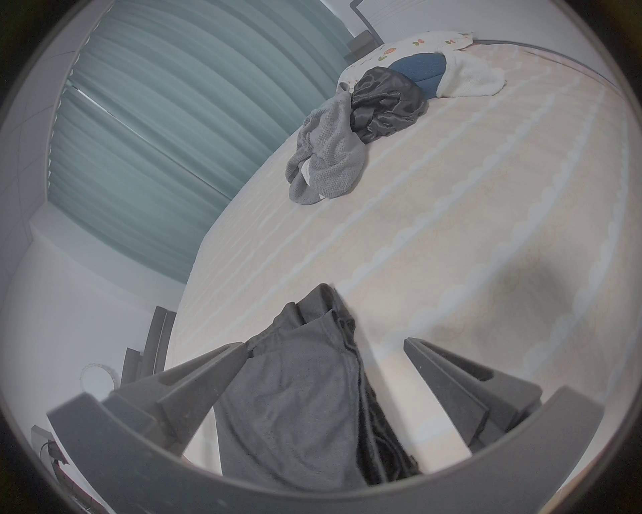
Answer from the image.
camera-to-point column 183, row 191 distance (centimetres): 128.1
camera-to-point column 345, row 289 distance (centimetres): 18.8
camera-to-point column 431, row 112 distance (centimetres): 22.1
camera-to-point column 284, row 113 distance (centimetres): 107.3
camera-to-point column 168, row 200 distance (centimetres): 128.6
